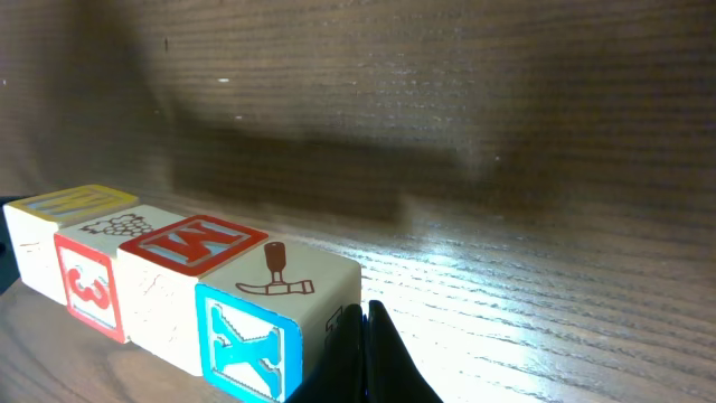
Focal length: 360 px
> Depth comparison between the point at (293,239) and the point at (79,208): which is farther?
The point at (293,239) is more distant.
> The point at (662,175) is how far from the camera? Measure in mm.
Close to 102 mm.
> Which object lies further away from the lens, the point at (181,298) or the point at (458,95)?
My answer is the point at (458,95).
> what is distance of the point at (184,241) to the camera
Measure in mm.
Approximately 102 mm.
